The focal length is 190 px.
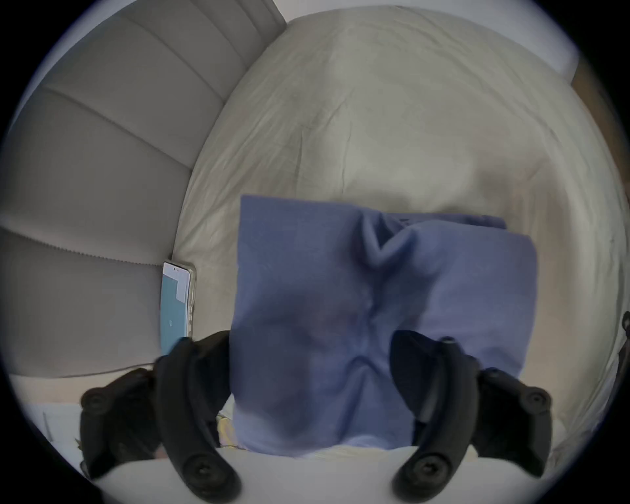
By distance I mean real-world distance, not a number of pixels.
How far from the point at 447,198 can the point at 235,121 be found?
0.323 meters

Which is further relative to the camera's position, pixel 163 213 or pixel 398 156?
pixel 163 213

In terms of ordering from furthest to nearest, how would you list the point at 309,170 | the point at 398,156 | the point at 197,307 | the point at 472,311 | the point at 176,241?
the point at 176,241, the point at 197,307, the point at 309,170, the point at 398,156, the point at 472,311

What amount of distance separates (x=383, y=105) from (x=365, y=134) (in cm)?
5.5

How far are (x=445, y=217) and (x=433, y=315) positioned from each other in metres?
0.081

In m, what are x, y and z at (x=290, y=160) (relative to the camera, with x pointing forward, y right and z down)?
(0.192, -0.028, -0.104)

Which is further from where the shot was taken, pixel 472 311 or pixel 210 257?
pixel 210 257

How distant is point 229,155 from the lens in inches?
9.09

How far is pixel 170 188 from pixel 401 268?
1.036 feet

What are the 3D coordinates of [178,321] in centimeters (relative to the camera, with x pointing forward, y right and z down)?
(20.2, -19.0, 9.5)

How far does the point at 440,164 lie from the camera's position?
0.459ft

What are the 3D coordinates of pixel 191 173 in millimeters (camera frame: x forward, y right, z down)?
(247, -204, -131)

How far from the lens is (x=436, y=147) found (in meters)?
0.143

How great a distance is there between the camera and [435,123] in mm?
144

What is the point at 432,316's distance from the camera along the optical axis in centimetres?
12.0

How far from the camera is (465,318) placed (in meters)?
0.115

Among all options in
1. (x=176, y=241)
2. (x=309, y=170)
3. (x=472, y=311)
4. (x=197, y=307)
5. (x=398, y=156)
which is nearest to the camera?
(x=472, y=311)

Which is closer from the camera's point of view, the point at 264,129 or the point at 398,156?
the point at 398,156

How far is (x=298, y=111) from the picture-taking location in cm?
20.4

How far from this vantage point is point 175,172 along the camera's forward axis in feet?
0.711

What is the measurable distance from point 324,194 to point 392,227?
0.072m

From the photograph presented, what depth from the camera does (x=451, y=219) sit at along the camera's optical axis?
5.04 inches

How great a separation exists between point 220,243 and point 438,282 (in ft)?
0.742
